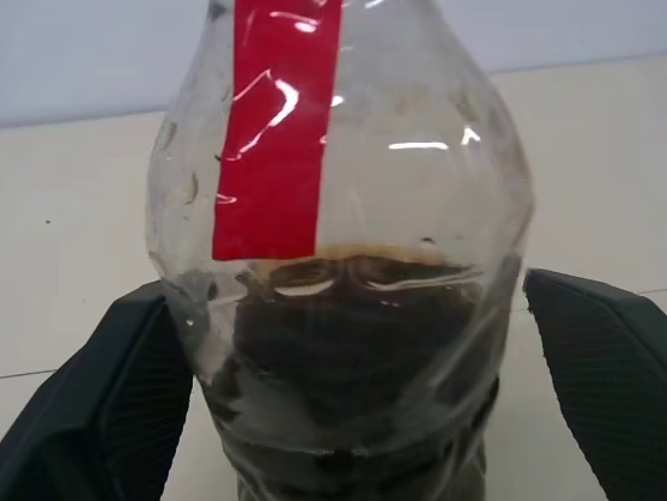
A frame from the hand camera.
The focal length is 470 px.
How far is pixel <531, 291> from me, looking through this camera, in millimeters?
Estimated at 100 millimeters.
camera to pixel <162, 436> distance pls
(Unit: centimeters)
Maybe 7.3 centimeters.
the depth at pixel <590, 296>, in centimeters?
It's 8.0 centimeters away.
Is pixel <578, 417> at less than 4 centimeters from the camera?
No
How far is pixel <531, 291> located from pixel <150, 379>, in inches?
Around 3.0 inches.
